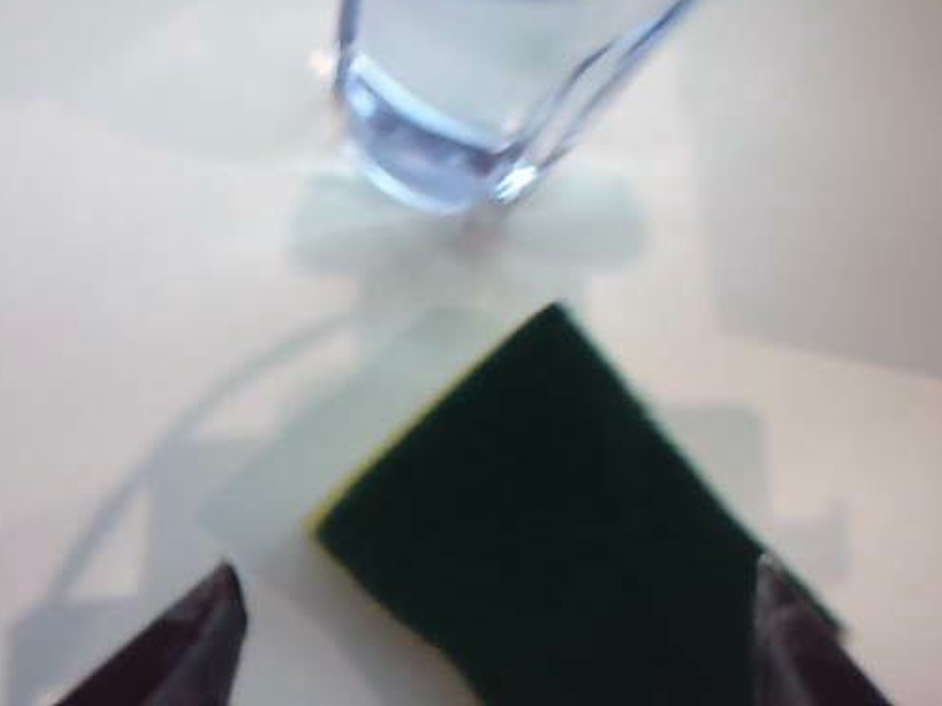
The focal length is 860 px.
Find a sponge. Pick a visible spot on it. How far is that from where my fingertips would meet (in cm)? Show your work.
Where the fingertips would meet: at (494, 598), depth ~ 9.5 cm
Sponge: at (534, 527), depth ~ 19.2 cm
Forward = object depth - fingertip depth = 19.2 - 9.5 = 9.7 cm
Right of the fingertips ~ -0.1 cm
Down from the fingertips ~ 2.3 cm
Straight-line distance = sqrt(forward**2 + right**2 + down**2) = sqrt(9.7**2 + (-0.1)**2 + 2.3**2) = 10.0 cm
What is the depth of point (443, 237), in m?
0.22
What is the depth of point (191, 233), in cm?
19.8
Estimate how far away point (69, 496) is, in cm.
18.0
